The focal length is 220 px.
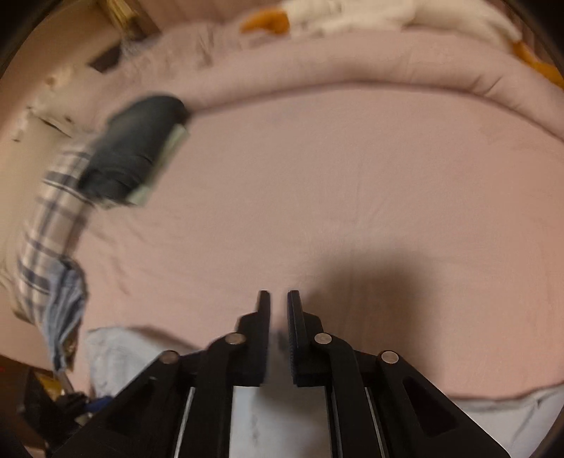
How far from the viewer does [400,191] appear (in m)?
0.15

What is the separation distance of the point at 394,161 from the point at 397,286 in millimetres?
110

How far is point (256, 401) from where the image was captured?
0.12 meters

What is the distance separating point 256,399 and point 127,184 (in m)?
0.36

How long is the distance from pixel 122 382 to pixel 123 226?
0.765ft

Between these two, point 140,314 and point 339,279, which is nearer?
point 339,279

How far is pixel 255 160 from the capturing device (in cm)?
21.9

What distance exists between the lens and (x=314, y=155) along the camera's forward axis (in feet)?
0.64

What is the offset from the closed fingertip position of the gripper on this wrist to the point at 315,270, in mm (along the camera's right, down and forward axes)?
(21, -15, 14)

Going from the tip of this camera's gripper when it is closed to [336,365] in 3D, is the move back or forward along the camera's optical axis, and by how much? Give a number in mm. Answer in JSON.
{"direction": "back", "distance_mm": 66}

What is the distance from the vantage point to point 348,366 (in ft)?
0.20

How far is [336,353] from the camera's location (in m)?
0.07

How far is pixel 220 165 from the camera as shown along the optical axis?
237 mm

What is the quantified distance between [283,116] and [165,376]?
0.28 metres

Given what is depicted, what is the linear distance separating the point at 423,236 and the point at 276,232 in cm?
10.9

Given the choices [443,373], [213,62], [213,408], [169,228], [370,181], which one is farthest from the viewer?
[213,62]

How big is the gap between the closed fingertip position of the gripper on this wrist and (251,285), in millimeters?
35

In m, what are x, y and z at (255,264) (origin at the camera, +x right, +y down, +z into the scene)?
(-0.020, 0.019, 0.161)

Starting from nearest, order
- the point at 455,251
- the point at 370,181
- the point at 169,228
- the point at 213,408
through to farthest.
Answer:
the point at 213,408 < the point at 455,251 < the point at 370,181 < the point at 169,228

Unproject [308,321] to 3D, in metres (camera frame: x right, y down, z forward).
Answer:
(0.012, 0.036, 0.091)

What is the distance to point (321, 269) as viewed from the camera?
0.465ft

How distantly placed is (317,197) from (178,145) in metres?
0.28

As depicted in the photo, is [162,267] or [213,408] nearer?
[213,408]

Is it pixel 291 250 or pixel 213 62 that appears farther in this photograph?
pixel 213 62

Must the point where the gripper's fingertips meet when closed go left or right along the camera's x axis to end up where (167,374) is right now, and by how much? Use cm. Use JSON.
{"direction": "left", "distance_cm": 3.9}

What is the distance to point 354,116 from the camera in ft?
0.66

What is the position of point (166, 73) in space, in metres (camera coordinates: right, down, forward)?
(-0.303, -0.437, 0.383)
